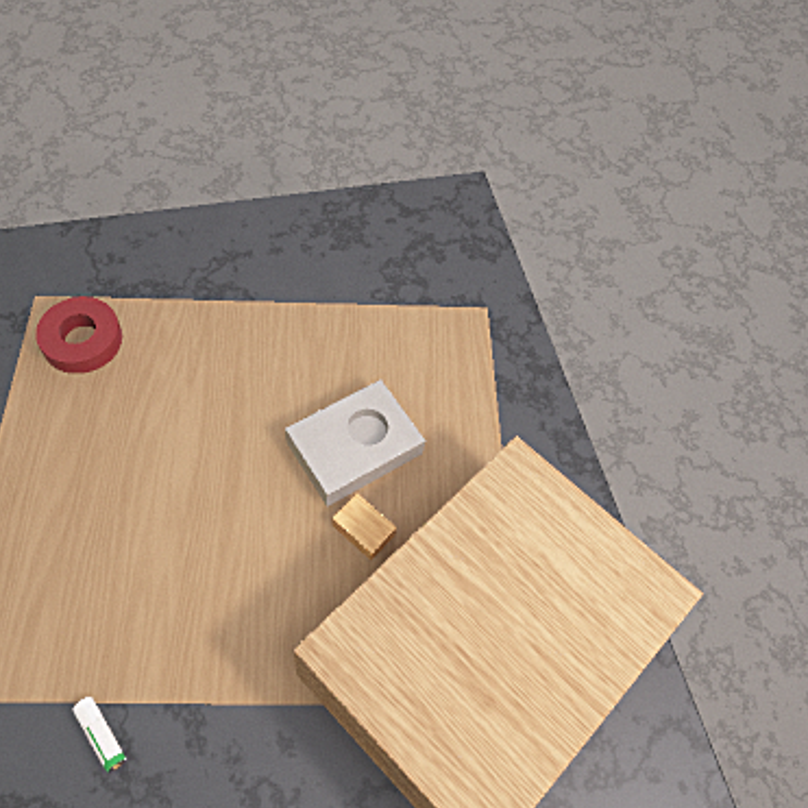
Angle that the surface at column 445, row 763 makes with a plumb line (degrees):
90
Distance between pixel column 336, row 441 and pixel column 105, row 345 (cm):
22
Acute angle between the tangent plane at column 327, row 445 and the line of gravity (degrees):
90
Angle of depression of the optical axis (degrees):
60
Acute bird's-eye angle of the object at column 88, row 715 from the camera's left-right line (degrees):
51
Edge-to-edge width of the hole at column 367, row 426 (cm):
3
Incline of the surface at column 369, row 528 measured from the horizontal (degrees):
0
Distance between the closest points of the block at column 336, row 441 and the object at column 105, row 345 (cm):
18
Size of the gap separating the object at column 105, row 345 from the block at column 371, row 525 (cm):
25
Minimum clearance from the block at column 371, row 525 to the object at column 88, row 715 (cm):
21
